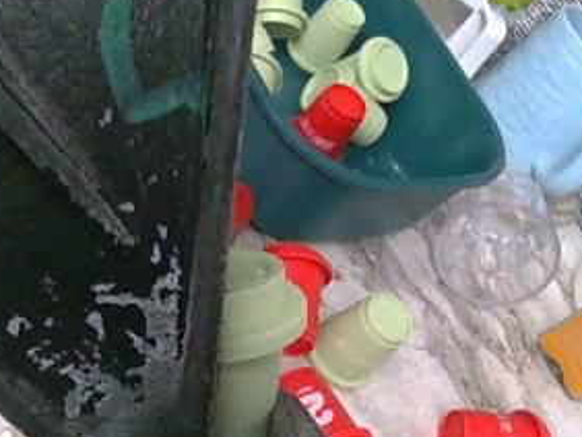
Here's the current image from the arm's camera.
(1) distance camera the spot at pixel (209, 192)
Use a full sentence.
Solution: The spot at pixel (209, 192) has a depth from the camera of 8.6 centimeters.
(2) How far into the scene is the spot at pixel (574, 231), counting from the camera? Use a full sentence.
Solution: The camera sees the spot at pixel (574, 231) at a depth of 58.7 centimeters.
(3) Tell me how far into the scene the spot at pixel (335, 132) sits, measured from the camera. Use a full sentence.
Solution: The distance between the lens and the spot at pixel (335, 132) is 43.0 centimeters.
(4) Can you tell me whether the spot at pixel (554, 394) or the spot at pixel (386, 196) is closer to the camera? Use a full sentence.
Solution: Of the spot at pixel (554, 394) and the spot at pixel (386, 196), nearest the camera position is the spot at pixel (386, 196).
